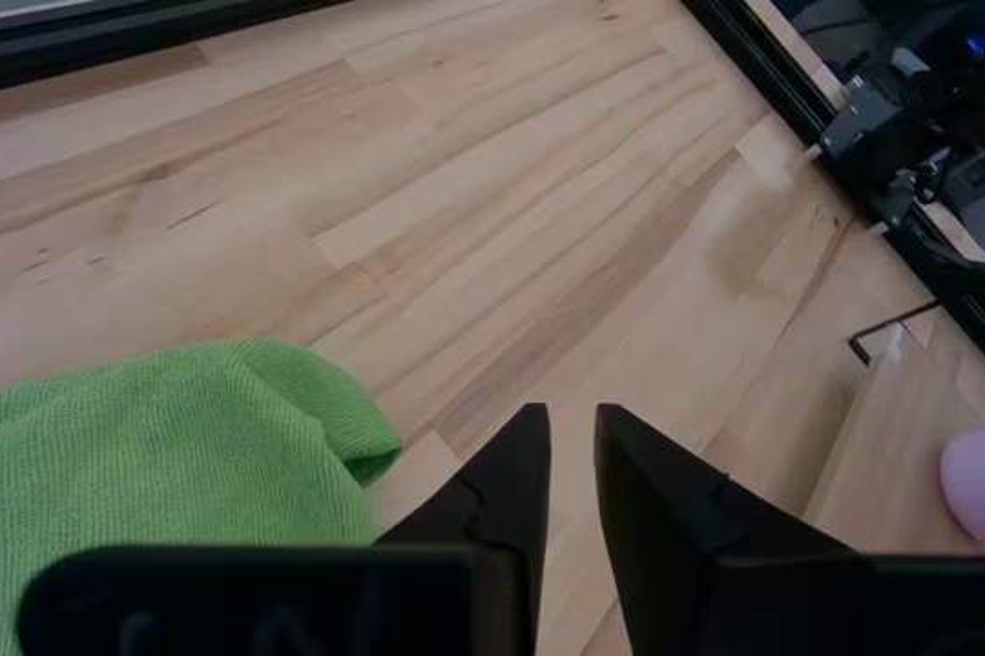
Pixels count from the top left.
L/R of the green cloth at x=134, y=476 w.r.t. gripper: Left
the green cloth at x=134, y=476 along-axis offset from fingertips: 8.2 cm
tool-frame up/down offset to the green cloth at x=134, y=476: Down: 6.4 cm
